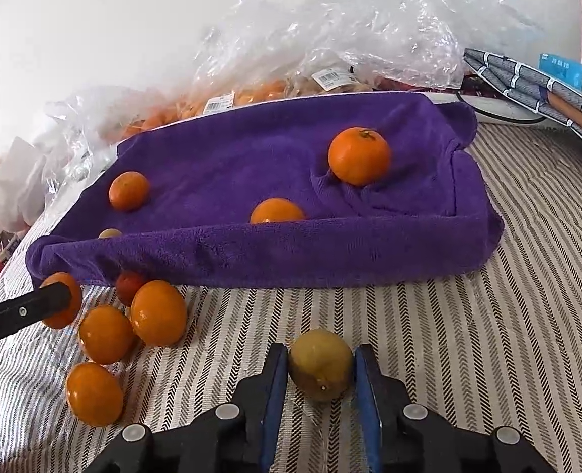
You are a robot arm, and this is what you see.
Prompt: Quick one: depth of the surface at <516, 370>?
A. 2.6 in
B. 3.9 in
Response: B.

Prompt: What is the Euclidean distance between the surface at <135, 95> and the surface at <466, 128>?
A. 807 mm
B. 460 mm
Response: B.

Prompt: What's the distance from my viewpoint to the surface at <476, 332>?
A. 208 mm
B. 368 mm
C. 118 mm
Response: C.

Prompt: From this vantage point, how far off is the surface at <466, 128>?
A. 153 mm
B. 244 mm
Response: B.

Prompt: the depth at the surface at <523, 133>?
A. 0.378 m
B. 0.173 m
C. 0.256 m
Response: C.

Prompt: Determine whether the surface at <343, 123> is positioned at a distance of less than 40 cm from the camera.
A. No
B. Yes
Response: B.

